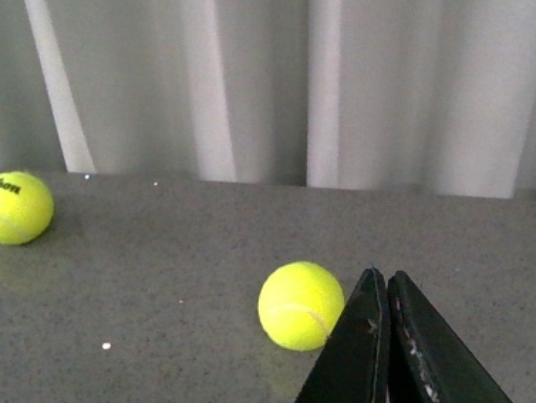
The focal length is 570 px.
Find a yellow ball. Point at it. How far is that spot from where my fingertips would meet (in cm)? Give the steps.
Where the fingertips would meet: pixel (370, 286), depth ≈ 10.0 cm
Yellow ball: pixel (302, 298), depth ≈ 42.1 cm
Ahead = object depth - fingertip depth = 42.1 - 10.0 = 32.1 cm
Right of the fingertips ≈ -2.6 cm
Down from the fingertips ≈ 8.1 cm
Distance = √(ahead² + right² + down²) = √(32.1² + (-2.6)² + 8.1²) = 33.2 cm
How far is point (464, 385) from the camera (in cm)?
7.1
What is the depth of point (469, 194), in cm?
65.4
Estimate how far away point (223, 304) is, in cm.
49.2
